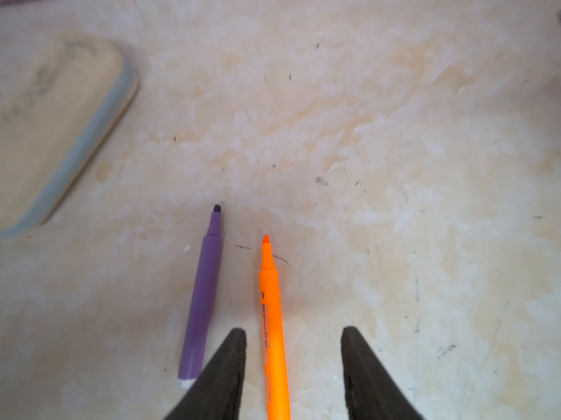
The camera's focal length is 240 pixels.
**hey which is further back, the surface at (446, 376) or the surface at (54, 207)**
Of the two, the surface at (446, 376) and the surface at (54, 207), the farther is the surface at (54, 207).

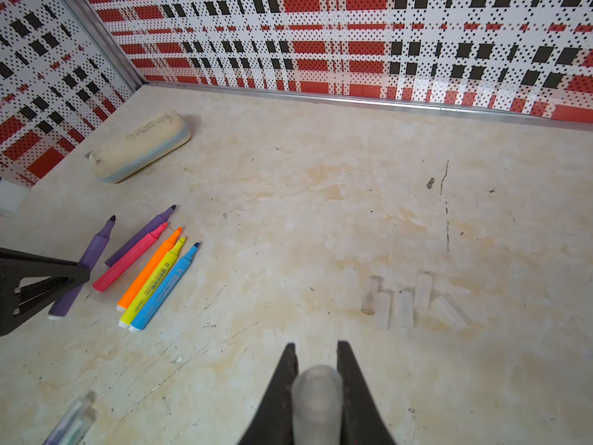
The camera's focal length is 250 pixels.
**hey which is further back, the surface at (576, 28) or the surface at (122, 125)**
Of the two, the surface at (576, 28) and the surface at (122, 125), the farther is the surface at (122, 125).

